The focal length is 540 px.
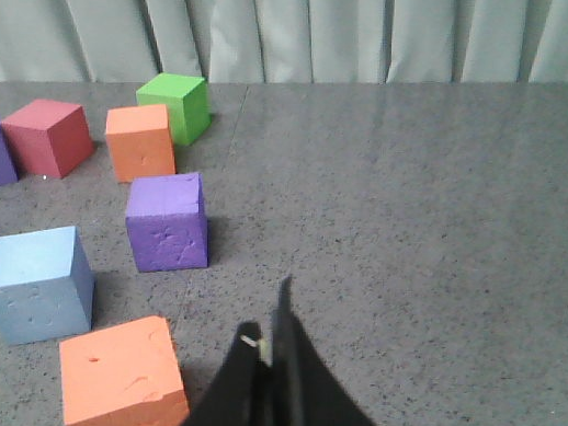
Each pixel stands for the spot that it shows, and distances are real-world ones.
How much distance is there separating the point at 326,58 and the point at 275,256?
38.9cm

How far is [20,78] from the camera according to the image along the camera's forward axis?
805 millimetres

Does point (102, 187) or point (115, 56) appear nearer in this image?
point (102, 187)

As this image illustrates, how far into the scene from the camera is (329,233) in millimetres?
491

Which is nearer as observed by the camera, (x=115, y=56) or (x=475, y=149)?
(x=475, y=149)

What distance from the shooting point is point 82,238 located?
19.39 inches

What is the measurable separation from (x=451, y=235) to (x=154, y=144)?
0.983 ft

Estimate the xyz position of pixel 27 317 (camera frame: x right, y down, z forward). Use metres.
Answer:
(-0.183, 0.075, 0.381)

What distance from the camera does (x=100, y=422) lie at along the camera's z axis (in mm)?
282

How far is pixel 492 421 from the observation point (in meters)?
0.340

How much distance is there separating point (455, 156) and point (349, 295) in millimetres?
250

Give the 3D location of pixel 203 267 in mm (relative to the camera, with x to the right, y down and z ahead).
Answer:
(-68, 47, 455)

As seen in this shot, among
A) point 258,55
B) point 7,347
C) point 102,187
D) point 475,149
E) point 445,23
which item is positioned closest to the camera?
point 7,347

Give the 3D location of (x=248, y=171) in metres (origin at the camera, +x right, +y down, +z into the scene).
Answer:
(-0.039, -0.045, 0.581)

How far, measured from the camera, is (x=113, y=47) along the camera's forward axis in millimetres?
758

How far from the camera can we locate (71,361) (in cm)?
30.6

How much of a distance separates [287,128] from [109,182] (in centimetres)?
22.2

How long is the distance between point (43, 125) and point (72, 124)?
3.4cm

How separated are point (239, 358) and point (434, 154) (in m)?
0.542

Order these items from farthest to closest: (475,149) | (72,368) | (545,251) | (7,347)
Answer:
(475,149) → (545,251) → (7,347) → (72,368)

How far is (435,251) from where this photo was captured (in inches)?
18.47

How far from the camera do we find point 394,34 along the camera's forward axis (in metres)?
0.734

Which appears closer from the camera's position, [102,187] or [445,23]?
[102,187]
